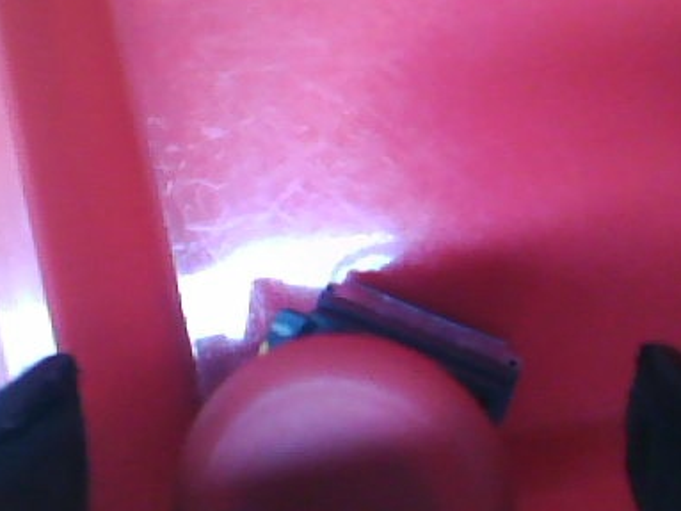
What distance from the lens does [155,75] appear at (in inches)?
7.13

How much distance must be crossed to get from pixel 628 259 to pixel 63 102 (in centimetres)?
11.2

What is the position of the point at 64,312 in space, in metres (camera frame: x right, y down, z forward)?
(-0.048, 0.010, 0.156)

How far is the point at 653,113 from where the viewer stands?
0.549ft

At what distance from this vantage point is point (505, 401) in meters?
0.15

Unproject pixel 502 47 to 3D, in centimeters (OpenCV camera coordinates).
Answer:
(3.2, -4.1, 17.1)

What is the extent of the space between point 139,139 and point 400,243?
5.8 cm

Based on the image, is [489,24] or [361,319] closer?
[361,319]

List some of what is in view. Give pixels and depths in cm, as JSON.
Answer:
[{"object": "red button", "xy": [349, 476], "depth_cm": 10.0}, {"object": "red tray", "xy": [539, 41], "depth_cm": 17.0}]

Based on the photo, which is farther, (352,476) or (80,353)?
(80,353)

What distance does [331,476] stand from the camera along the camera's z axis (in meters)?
0.10

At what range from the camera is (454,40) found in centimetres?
17.3

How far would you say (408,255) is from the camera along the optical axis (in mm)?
176

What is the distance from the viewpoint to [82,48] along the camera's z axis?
0.17 metres

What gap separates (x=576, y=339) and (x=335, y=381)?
3.31 inches

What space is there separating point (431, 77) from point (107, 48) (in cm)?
6.6

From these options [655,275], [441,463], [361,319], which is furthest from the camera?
[655,275]

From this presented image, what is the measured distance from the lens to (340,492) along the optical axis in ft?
0.33
